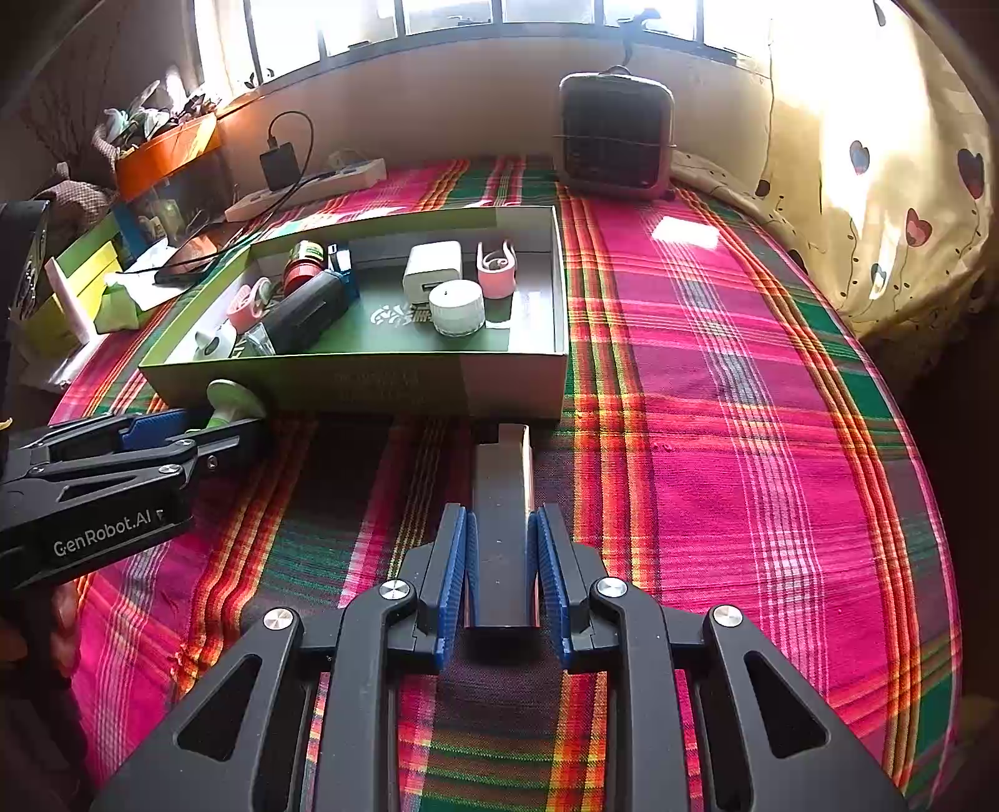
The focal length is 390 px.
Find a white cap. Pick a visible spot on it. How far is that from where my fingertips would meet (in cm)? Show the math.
Where the fingertips would meet: at (500, 525), depth ≈ 12.9 cm
White cap: at (456, 303), depth ≈ 17.8 cm
Forward = object depth - fingertip depth = 17.8 - 12.9 = 4.9 cm
Right of the fingertips ≈ -2.1 cm
Down from the fingertips ≈ -9.2 cm
Distance = sqrt(forward^2 + right^2 + down^2) = sqrt(4.9^2 + (-2.1)^2 + (-9.2)^2) = 10.6 cm
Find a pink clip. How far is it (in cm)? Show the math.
Location: (497, 269)
Opposite edges: (477, 271), (515, 268)
Apparent size = sqrt((515 - 477)^2 + (271 - 268)^2) = 38 px
Actual size ≈ 2.1 cm
Depth = focal length * actual size / apparent size = 390 * 2.1 / 38 = 21.6 cm
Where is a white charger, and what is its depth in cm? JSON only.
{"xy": [435, 263], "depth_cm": 20.1}
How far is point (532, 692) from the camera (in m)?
0.092
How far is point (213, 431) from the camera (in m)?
0.117
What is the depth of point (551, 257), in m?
0.234
